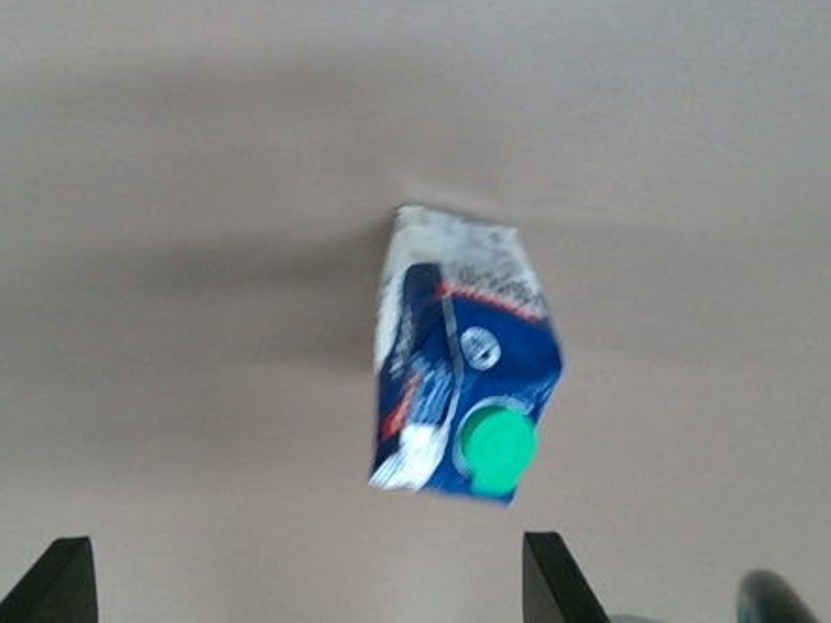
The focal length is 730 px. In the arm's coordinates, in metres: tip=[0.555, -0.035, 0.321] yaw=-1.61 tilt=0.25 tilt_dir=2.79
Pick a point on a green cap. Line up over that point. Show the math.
Green cap: pixel (496, 441)
Going straight down, the gripper lands at: (373, 200)
Offset right in the picture ≈ 0.059 m
Offset up in the picture ≈ -0.052 m
Picture right, in the arm's axes = (cos(yaw), sin(yaw)) = (cos(-1.61), sin(-1.61)) = (-0.039, -0.999)
Picture up, in the arm's axes = (-sin(yaw), cos(yaw)) = (0.999, -0.039)
Move = offset right * picture right + offset up * picture up = 0.059 * (-0.039, -0.999) + (-0.052) * (0.999, -0.039) = (-0.054, -0.057) m
Target = tip + move = (0.555, -0.035) + (-0.054, -0.057) = (0.501, -0.092) m
Distance to move = sqrt((-0.054)^2 + (-0.057)^2) = 0.079 m
Lined up before the move (within 0.02 m)? 0.079 >= 0.02, so no
